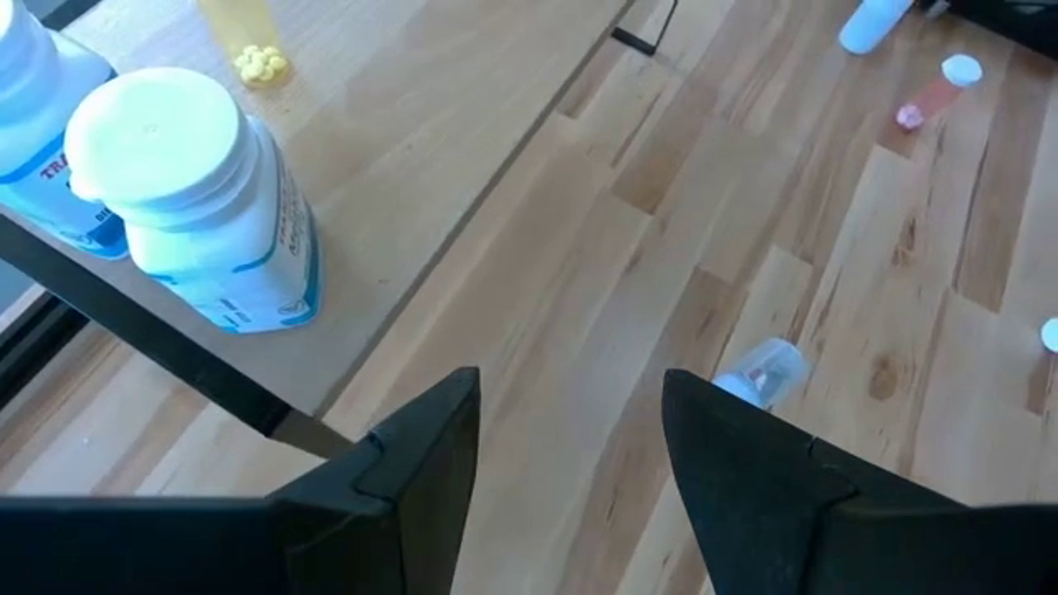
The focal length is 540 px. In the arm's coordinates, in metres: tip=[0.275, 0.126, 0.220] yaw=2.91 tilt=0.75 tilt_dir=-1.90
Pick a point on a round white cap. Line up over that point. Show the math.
Round white cap: pixel (156, 124)
Going straight down, the gripper lands at: (513, 482)
Error right in the picture ≈ -0.097 m
Error up in the picture ≈ 0.059 m
Picture right, in the arm's axes = (cos(yaw), sin(yaw)) = (cos(2.91), sin(2.91)) = (-0.973, 0.230)
Picture up, in the arm's axes = (-sin(yaw), cos(yaw)) = (-0.230, -0.973)
Move = error right · picture right + error up · picture up = -0.097 · (-0.973, 0.230) + 0.059 · (-0.230, -0.973) = (0.081, -0.080) m
Goal = tip + move = (0.275, 0.126) + (0.081, -0.080) = (0.356, 0.046) m
Distance to move = √(0.081² + (-0.080)²) = 0.114 m
Lined up to begin with (within 0.02 m)? 0.114 ≥ 0.02, so no
